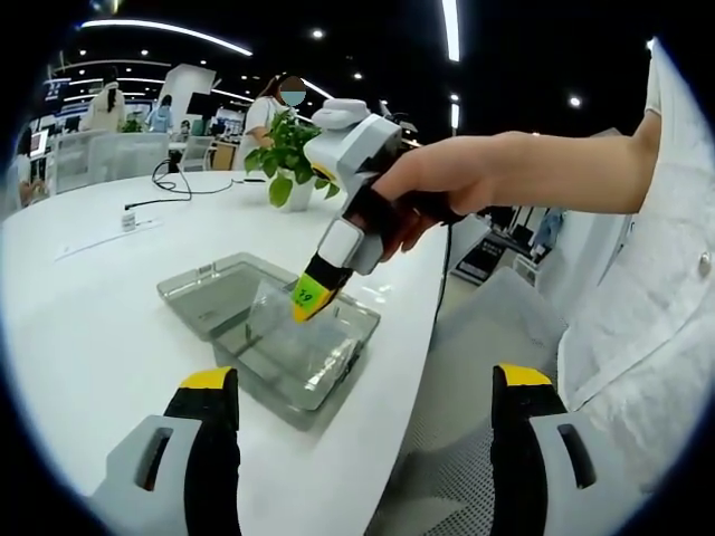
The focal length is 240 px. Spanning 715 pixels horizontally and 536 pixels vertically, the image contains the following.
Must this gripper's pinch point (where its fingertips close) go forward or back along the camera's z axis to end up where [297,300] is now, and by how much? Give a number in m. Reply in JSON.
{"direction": "forward", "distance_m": 0.070}

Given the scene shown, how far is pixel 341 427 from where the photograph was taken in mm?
181

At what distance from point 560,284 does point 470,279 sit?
1.275 m

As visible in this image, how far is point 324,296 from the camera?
0.178m

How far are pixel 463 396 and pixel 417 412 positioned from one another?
5.7cm

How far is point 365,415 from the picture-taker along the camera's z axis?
20.0 cm

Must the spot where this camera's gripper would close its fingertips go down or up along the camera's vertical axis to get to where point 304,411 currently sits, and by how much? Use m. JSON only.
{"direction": "down", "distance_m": 0.046}

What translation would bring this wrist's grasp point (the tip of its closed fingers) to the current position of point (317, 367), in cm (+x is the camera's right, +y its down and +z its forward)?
(-5.2, 5.1, 12.1)

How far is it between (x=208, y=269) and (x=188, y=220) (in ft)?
0.910

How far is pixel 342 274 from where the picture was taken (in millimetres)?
176

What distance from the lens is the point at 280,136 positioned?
627 millimetres

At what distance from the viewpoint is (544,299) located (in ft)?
0.726

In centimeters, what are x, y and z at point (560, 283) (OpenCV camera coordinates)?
(198.8, 16.1, 175.2)

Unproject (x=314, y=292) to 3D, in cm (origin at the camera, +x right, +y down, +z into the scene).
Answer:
(-3.7, 1.9, 17.9)

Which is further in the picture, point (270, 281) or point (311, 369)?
point (270, 281)

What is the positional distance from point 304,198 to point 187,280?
0.546 m

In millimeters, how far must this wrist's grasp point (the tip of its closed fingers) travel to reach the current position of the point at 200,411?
85

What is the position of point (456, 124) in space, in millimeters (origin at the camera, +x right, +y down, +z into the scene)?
(2035, -3107, 4157)

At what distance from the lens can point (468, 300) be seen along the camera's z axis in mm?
361

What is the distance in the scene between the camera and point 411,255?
0.709m

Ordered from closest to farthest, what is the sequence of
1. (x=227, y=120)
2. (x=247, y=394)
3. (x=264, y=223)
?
(x=247, y=394) → (x=264, y=223) → (x=227, y=120)

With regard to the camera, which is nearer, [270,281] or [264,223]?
[270,281]

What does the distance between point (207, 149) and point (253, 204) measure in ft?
8.723

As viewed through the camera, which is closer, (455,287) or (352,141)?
(352,141)

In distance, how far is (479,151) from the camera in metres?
0.135

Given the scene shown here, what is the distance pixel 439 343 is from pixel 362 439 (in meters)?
0.205

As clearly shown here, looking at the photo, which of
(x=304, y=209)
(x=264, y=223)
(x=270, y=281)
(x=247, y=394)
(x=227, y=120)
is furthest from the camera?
(x=227, y=120)
